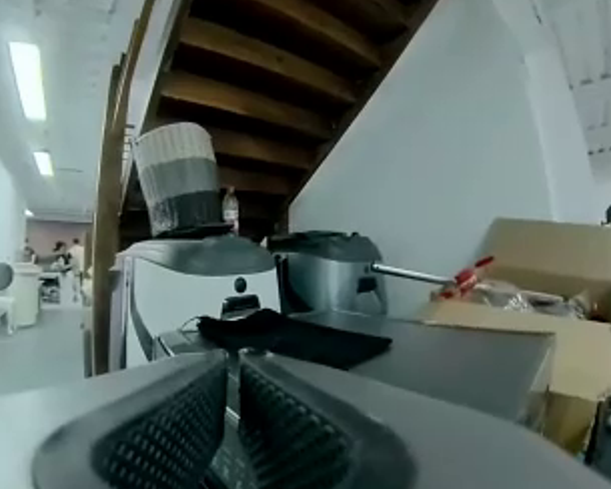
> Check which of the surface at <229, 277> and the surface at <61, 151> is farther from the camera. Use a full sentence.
Between the surface at <229, 277> and the surface at <61, 151>, the object deeper in the scene is the surface at <61, 151>.
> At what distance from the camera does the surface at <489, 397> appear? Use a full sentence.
The depth of the surface at <489, 397> is 34.6 cm.
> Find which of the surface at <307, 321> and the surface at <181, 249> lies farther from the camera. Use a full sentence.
Of the pair the surface at <307, 321> and the surface at <181, 249>, the one farther out is the surface at <181, 249>.
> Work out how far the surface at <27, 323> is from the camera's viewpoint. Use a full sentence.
From the viewpoint of this photo, the surface at <27, 323> is 275.7 cm away.
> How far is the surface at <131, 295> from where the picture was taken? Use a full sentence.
The depth at the surface at <131, 295> is 96.4 cm.
